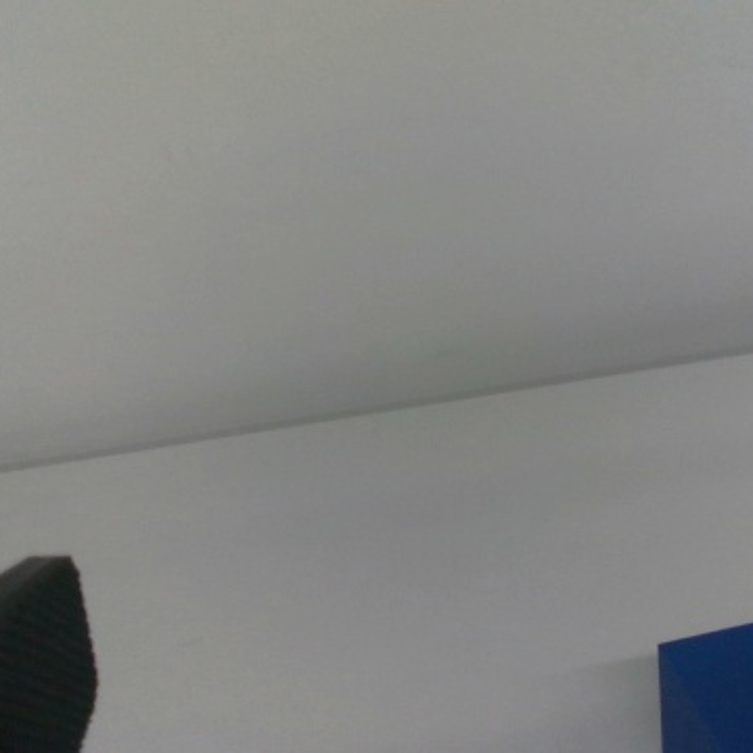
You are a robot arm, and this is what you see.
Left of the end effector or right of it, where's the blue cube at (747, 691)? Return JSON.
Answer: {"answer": "right"}
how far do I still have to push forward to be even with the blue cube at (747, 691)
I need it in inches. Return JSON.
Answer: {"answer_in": 4.8}
